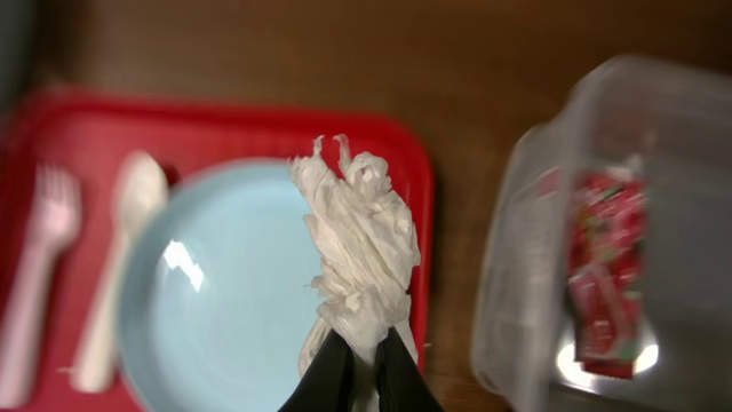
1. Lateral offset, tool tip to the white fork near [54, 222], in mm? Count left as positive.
208
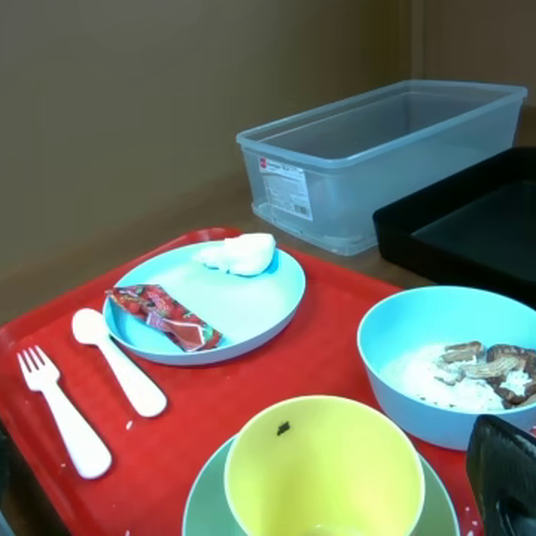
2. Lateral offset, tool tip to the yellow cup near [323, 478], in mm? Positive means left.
-42
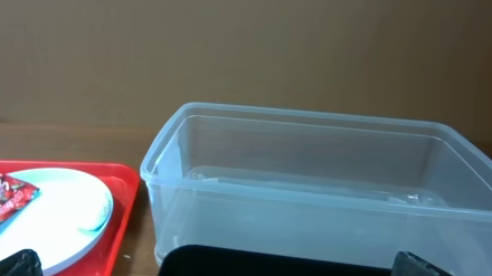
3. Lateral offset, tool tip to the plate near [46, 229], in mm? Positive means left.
180
